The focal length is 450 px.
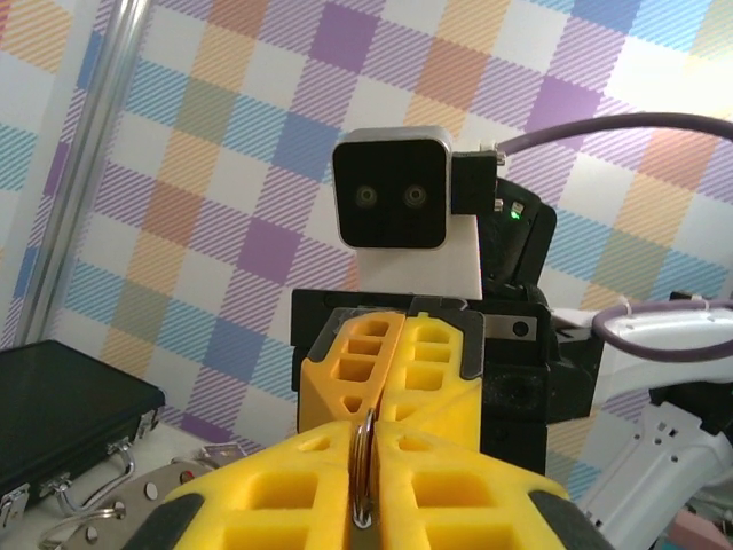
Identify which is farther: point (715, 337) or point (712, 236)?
point (712, 236)

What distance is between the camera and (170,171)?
74.1cm

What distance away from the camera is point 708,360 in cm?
33.1

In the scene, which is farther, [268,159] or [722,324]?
[268,159]

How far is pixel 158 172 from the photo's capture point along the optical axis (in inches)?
29.25

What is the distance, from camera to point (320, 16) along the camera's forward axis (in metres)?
0.696

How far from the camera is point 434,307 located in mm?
159

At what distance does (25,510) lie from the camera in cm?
42.6

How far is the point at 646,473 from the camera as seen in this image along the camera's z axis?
0.380 m

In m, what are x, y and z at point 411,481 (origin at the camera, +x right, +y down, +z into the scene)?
(0.008, 0.031, 0.068)

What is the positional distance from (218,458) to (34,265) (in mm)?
453

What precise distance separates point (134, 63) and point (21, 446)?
59.5 cm

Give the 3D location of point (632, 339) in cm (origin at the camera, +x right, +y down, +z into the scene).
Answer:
(19.1, 4.4, 31.2)

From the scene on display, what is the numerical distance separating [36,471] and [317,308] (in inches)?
16.36

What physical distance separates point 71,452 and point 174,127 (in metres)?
0.506

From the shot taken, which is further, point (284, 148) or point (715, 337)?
point (284, 148)

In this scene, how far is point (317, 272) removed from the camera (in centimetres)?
72.5

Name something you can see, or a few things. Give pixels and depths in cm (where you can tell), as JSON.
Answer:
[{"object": "keyring", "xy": [364, 464]}, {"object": "black case", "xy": [63, 418], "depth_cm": 49.6}]
